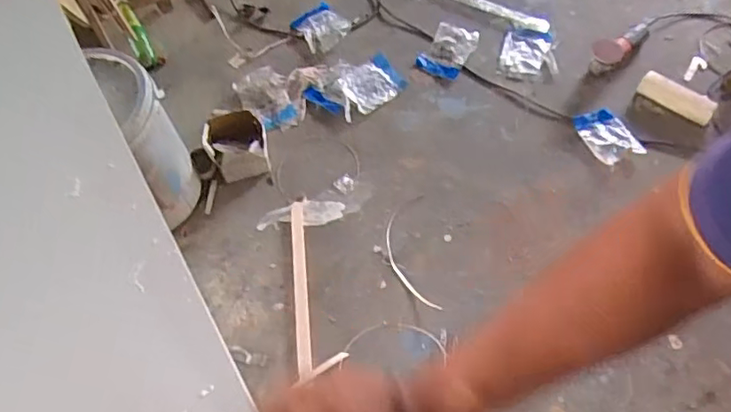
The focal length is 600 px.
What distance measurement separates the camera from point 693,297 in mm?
382

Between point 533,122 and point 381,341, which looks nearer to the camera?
point 381,341

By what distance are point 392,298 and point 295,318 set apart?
226mm

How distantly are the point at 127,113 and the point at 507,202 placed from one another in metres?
0.924

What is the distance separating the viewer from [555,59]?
173.1 centimetres

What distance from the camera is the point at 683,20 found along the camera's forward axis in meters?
1.792

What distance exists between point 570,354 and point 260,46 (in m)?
1.592

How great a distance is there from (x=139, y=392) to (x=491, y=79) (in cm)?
143.1

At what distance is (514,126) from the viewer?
163.2cm

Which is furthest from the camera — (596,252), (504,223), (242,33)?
(242,33)

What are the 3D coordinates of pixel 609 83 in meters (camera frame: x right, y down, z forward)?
(0.676, -0.339, 1.670)

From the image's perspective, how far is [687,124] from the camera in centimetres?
161.5

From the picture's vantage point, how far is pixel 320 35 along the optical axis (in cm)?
181.0

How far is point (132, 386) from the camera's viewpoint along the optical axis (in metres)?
0.475

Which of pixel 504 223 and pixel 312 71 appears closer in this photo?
pixel 504 223

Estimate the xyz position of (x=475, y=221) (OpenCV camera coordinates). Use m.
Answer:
(0.275, 0.039, 1.498)

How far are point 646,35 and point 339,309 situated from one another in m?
1.177

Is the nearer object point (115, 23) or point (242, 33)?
point (115, 23)

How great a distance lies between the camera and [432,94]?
5.626 ft

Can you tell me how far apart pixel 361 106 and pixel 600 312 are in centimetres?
132.3

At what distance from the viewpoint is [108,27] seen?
159.3 cm

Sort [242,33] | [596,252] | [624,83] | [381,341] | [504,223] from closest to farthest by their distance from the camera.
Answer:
1. [596,252]
2. [381,341]
3. [504,223]
4. [624,83]
5. [242,33]

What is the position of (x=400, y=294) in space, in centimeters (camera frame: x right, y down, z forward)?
(8.1, 20.4, 139.3)
